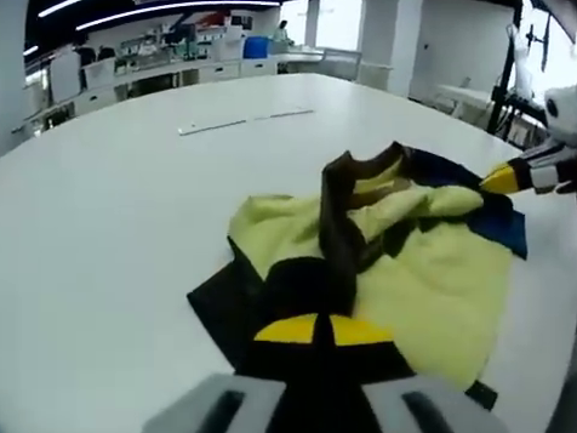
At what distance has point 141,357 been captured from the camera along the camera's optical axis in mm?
123

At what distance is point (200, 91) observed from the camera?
74.1cm

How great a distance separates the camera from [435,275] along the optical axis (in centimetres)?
17.2

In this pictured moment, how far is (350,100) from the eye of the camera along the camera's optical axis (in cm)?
65.3

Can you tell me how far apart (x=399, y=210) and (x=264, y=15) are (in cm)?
767.2

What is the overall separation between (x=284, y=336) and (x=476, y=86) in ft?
16.942

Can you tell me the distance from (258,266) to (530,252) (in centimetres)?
28.2

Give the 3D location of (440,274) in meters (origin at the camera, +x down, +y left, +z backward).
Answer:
(0.048, -0.119, -0.173)

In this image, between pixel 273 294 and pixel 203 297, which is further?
pixel 203 297

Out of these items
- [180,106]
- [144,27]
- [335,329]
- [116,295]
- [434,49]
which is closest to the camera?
[335,329]

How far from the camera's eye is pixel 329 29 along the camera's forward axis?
4.839m

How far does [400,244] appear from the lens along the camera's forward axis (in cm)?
19.8

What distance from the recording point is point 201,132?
41.5cm

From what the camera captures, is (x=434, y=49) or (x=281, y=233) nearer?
(x=281, y=233)

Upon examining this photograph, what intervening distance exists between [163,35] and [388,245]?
6.612 meters

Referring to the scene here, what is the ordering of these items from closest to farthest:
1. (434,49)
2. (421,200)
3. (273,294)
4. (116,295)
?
(273,294) → (116,295) → (421,200) → (434,49)

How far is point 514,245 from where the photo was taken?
190mm

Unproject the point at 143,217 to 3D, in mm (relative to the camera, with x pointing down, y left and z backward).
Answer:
(2, 147, -229)

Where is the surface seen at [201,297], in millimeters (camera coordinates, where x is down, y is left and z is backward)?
(54, 59, -160)

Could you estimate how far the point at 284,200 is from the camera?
0.218 m

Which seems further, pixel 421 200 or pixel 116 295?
pixel 421 200

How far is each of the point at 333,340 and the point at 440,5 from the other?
5789mm

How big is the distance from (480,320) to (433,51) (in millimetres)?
5475
